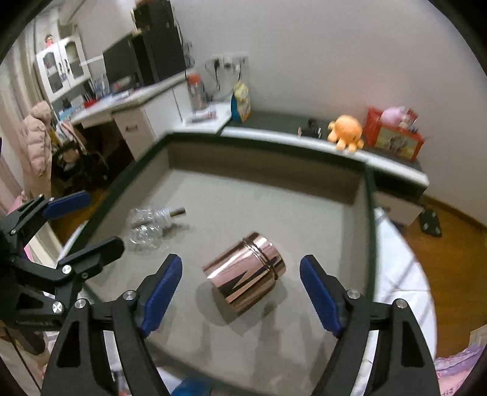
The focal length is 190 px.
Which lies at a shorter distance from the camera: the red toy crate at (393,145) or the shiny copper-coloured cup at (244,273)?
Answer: I'd say the shiny copper-coloured cup.
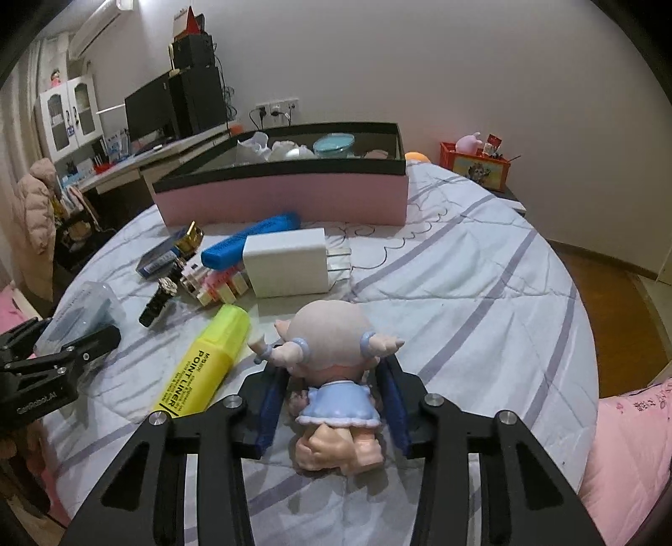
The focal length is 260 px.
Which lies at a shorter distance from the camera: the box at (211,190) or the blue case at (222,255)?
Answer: I'd say the blue case.
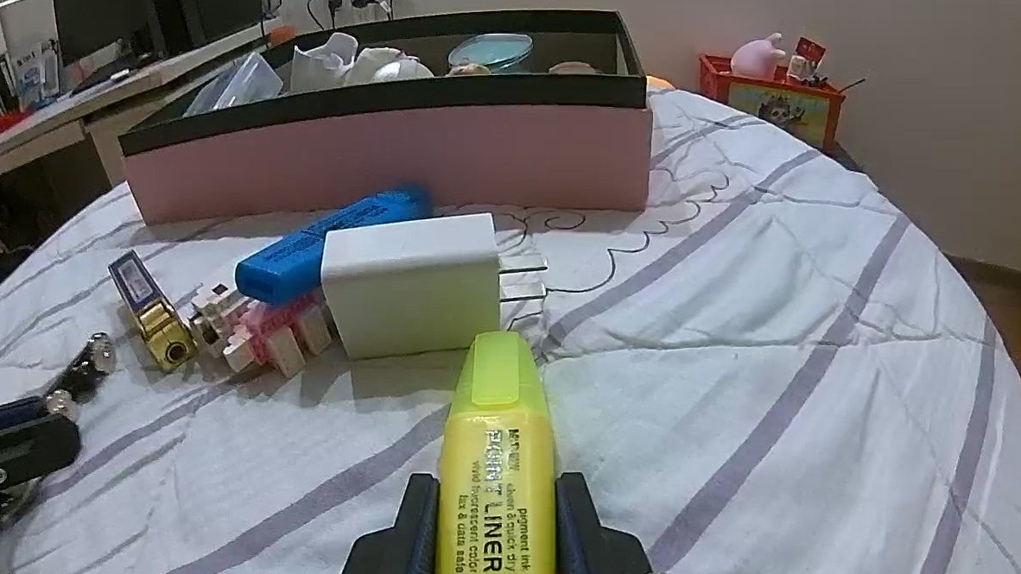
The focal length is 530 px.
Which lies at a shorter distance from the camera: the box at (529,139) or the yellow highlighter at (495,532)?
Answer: I'd say the yellow highlighter.
